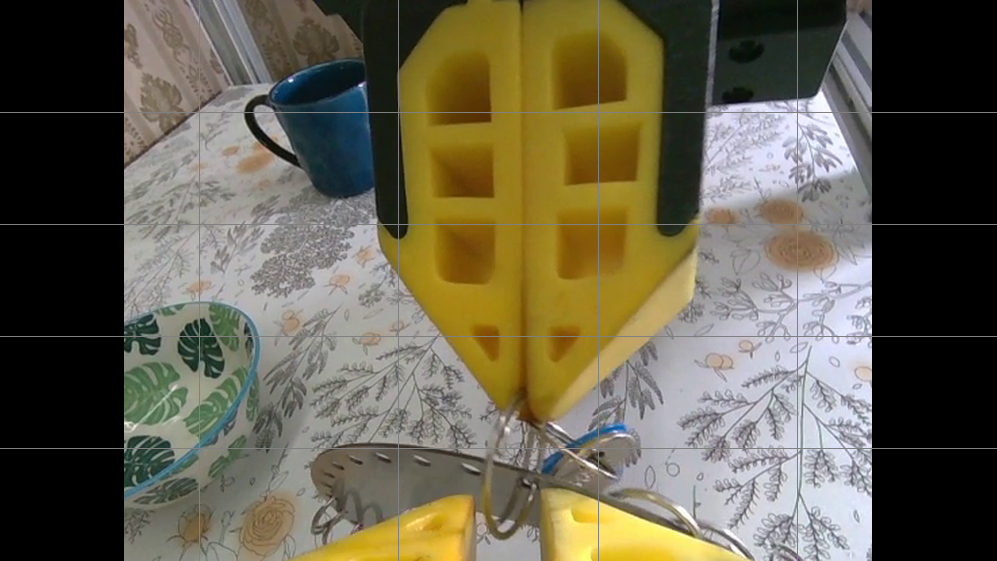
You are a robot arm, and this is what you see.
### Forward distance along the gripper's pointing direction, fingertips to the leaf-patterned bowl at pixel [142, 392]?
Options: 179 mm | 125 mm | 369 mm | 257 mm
179 mm

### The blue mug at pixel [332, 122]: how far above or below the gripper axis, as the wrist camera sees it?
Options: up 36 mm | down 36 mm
up 36 mm

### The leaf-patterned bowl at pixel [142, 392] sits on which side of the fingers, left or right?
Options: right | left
left

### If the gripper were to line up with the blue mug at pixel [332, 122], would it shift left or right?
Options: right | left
left

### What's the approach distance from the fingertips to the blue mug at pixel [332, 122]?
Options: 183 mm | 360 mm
360 mm

